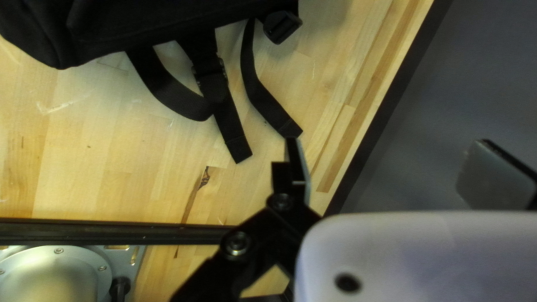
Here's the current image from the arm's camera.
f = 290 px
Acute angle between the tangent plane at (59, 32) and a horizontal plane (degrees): 33
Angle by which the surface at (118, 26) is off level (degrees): 4
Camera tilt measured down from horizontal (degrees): 53
